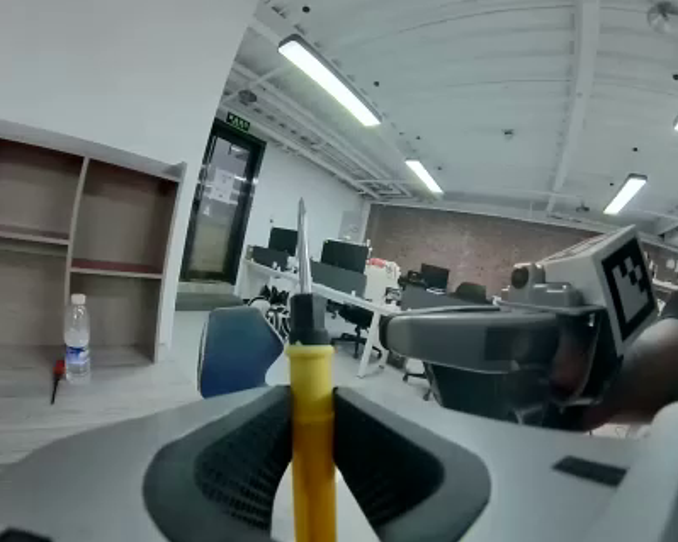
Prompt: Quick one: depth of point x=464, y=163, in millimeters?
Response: 3403 mm from the camera.

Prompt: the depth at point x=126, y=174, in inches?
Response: It's 21.9 in away.

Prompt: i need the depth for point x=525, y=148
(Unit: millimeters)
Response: It's 2499 mm away.

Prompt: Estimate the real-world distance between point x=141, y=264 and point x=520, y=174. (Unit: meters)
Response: 4.234 m

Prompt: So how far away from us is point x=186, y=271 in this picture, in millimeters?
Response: 3187 mm from the camera.

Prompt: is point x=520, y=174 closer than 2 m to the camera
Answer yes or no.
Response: no

